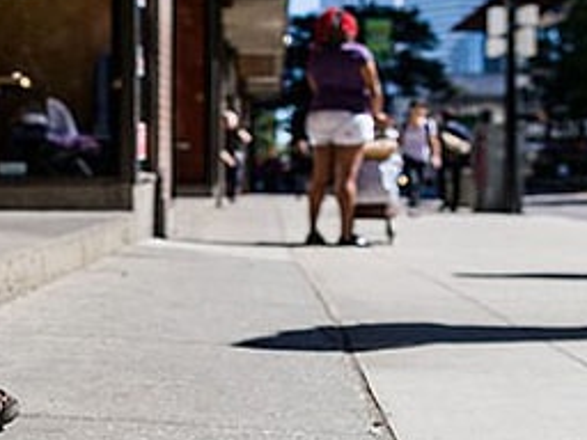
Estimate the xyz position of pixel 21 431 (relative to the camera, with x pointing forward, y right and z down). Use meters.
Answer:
(2.73, -0.54, 0.42)

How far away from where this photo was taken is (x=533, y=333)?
15.6 ft

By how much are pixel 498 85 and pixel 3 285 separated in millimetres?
72325

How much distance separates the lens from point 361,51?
30.1 feet

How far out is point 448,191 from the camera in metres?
20.1

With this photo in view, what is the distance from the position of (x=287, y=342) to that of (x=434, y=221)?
10.5 m

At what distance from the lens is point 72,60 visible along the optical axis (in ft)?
31.6

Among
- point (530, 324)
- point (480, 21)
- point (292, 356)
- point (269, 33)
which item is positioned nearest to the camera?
point (292, 356)

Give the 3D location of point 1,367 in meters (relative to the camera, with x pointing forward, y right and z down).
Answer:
(3.51, -0.75, 0.38)

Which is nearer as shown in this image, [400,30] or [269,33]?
[269,33]

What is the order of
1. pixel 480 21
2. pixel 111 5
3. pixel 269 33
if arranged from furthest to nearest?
1. pixel 480 21
2. pixel 269 33
3. pixel 111 5

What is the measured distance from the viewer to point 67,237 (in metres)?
5.91

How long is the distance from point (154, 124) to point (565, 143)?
154 ft

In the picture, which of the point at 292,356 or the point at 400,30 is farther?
the point at 400,30

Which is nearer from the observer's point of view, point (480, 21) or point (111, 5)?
point (111, 5)

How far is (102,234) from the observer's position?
7070 mm

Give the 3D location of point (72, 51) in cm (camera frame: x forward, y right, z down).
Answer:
(964, -155, -119)

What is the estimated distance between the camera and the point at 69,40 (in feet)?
31.7

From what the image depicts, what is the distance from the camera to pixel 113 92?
29.9 feet

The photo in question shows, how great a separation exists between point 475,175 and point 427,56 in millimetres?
49779

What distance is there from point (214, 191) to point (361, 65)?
900 centimetres

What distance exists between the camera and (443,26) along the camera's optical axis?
72.0m

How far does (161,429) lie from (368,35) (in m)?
45.2
